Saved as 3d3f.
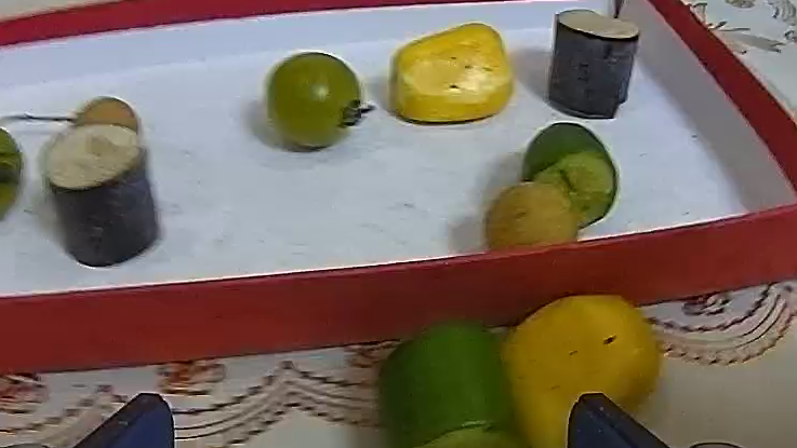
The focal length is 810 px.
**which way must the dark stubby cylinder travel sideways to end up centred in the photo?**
right

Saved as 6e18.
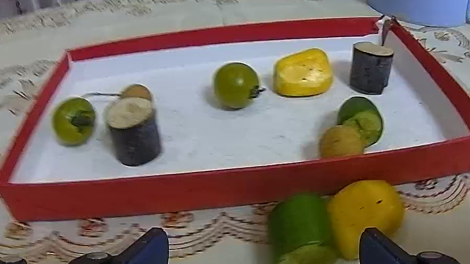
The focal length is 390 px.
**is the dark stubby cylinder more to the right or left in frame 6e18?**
left

